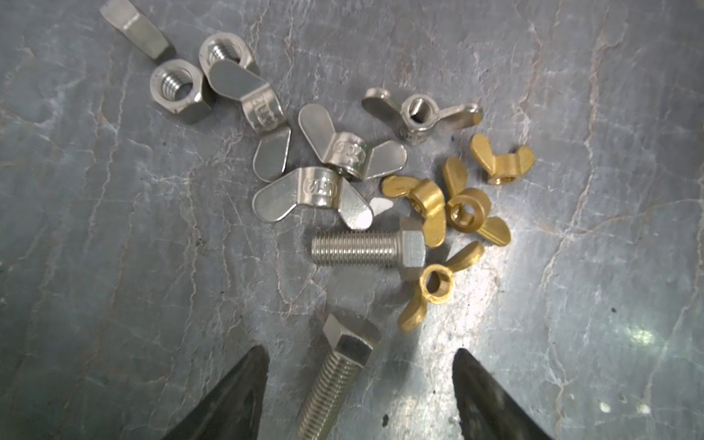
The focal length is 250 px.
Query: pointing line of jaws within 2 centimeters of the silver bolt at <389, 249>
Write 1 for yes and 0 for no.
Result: 0
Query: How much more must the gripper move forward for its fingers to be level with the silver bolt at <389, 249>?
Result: Approximately 24 millimeters.
